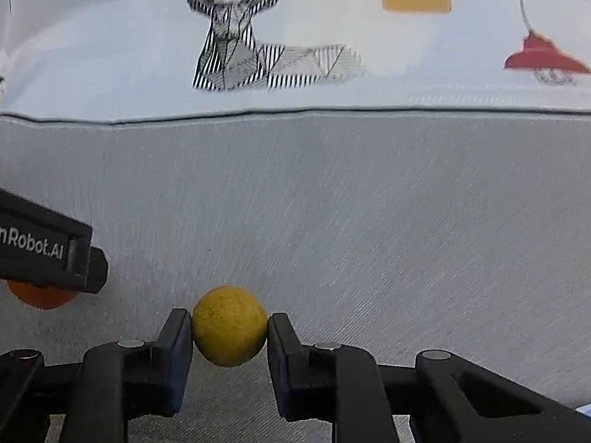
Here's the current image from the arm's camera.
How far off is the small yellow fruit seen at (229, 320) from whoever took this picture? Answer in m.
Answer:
0.134 metres.
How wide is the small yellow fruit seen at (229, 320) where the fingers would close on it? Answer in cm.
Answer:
2.2 centimetres.
